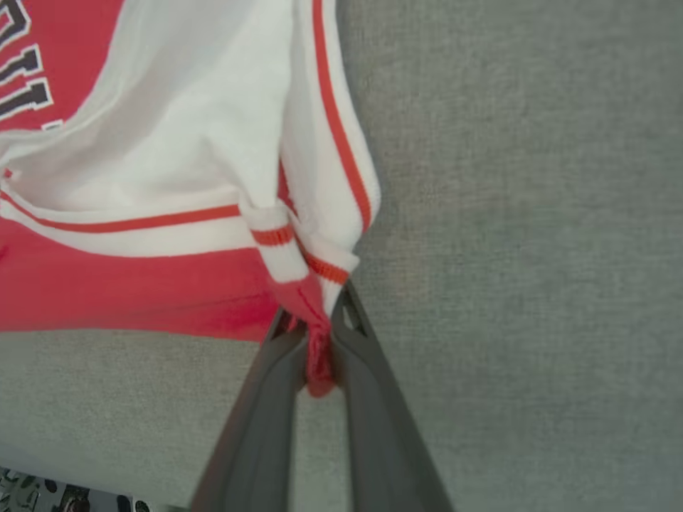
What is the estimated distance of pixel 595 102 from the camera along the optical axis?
0.390ft

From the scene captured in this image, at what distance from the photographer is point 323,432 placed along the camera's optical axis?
5.90 inches

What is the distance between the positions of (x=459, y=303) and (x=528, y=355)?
30 millimetres

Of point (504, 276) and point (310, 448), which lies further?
point (310, 448)

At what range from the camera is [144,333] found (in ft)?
0.51

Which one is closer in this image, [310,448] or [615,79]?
[615,79]

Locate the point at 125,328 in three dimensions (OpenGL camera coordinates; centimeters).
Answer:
(-10.0, -3.4, -15.3)

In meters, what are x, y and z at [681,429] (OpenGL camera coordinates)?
(0.117, -0.060, -0.126)

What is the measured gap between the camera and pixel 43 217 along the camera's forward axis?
14.2cm

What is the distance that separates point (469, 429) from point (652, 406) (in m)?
0.06

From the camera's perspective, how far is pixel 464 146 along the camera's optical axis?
125 millimetres

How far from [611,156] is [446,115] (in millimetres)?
54

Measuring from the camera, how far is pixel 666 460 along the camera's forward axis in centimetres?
12.9

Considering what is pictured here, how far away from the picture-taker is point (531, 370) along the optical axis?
131 mm

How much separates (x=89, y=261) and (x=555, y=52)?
19.5 cm

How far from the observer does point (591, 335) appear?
4.97 inches

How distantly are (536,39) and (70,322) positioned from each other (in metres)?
0.22

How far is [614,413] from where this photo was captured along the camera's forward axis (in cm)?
12.8

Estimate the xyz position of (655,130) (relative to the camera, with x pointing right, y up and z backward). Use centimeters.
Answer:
(10.0, 4.0, -11.7)

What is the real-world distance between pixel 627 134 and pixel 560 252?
0.140 ft
